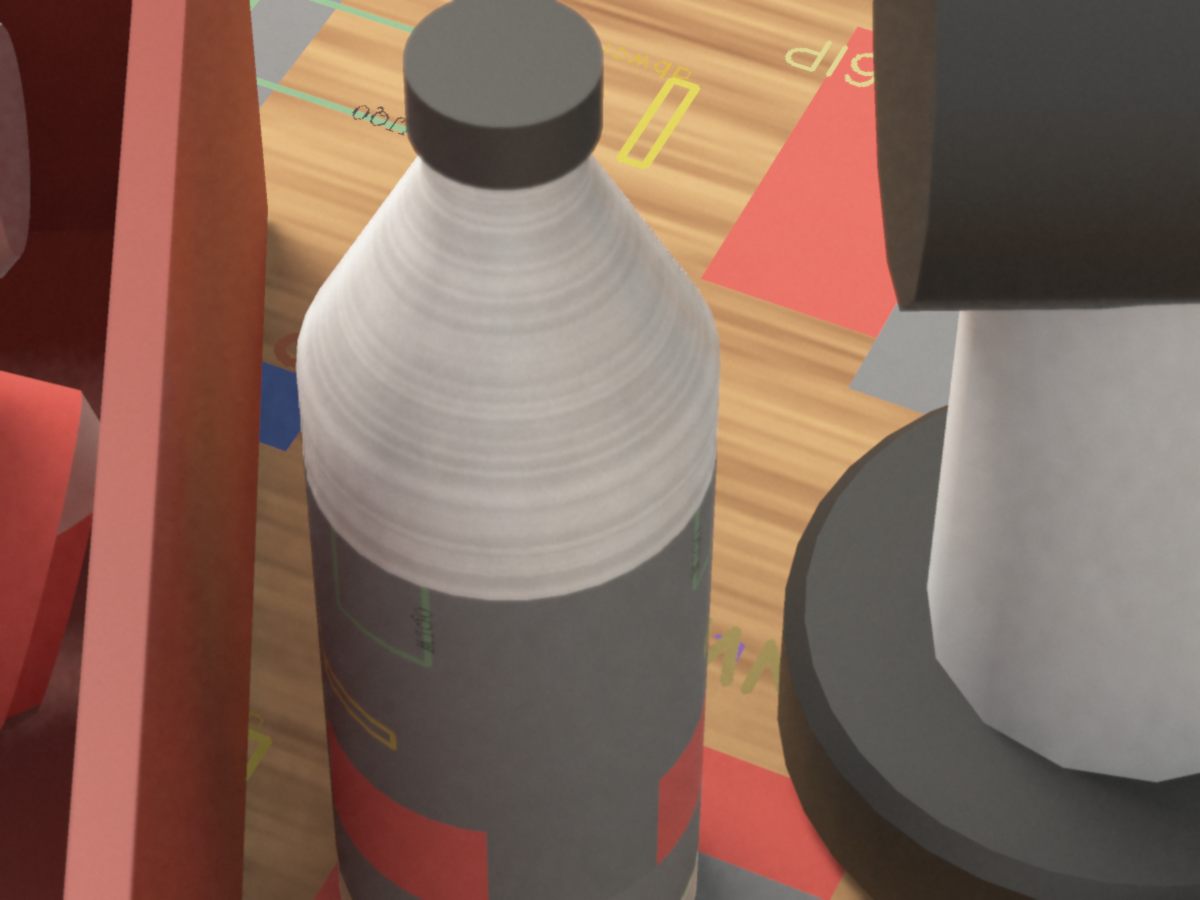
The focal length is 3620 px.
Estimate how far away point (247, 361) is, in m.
0.739
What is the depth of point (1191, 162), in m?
0.539
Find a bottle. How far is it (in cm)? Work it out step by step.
Pixel: (511, 495)
Endpoints: (303, 450), (716, 450)
Span in the image = 716 − 303 = 413 px
Physical span ≈ 6.7 cm
Depth = focal length × physical span ÷ span in the image = 3620 × 6.7 ÷ 413 = 58.7 cm
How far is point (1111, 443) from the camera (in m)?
0.607
